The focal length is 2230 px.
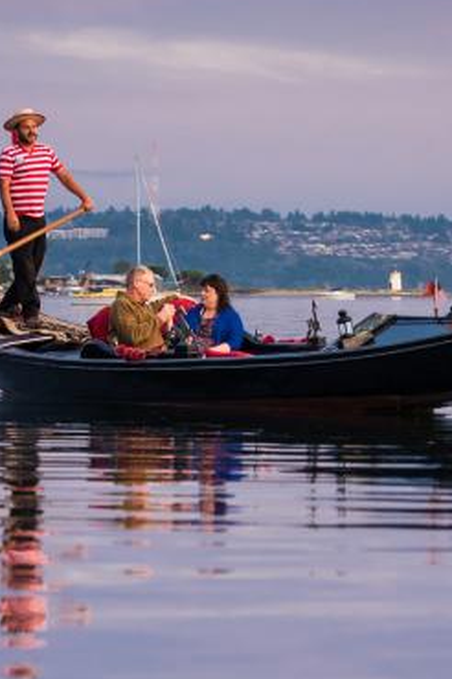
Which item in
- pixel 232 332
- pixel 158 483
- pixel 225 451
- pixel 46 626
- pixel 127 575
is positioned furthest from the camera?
pixel 232 332

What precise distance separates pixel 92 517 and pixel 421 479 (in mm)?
3528

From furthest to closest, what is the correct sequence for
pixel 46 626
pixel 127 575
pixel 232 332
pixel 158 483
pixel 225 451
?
1. pixel 232 332
2. pixel 225 451
3. pixel 158 483
4. pixel 127 575
5. pixel 46 626

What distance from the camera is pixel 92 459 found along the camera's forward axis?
54.7 feet

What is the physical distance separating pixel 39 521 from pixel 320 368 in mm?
7819

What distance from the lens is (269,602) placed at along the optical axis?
30.4ft

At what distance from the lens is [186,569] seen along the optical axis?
10.2m

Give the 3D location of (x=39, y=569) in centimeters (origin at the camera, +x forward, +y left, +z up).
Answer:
(1013, 85, -104)

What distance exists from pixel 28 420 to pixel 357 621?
1288 cm

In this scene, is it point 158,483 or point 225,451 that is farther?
point 225,451

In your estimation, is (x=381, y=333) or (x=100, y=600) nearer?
(x=100, y=600)

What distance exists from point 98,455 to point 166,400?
3.50 metres

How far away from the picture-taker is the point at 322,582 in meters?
9.90

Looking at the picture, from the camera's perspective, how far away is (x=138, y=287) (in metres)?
20.3

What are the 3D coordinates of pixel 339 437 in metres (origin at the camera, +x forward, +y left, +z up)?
(19.15, -0.97, -0.83)

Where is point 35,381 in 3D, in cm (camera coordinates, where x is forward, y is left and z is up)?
(2249, 192, -43)

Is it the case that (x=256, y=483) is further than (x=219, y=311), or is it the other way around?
(x=219, y=311)

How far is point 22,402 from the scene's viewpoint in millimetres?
24292

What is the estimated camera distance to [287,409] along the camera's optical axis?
67.7ft

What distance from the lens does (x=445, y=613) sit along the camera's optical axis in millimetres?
8987

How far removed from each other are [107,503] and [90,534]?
169 centimetres

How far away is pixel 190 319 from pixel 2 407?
352cm

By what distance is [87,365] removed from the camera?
20910mm
